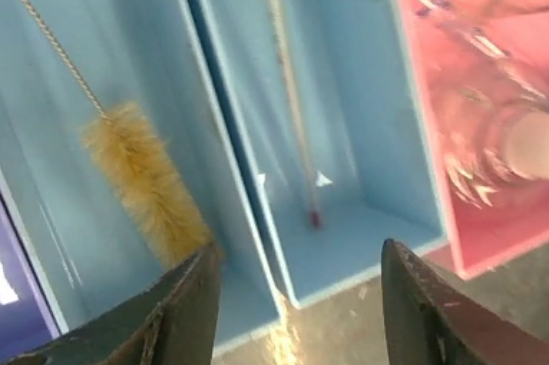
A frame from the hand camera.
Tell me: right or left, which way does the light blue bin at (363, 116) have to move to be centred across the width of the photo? left
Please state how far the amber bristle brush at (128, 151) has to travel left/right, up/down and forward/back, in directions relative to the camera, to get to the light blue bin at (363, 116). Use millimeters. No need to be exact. right 93 mm, then up 19 mm, then forward 58 mm
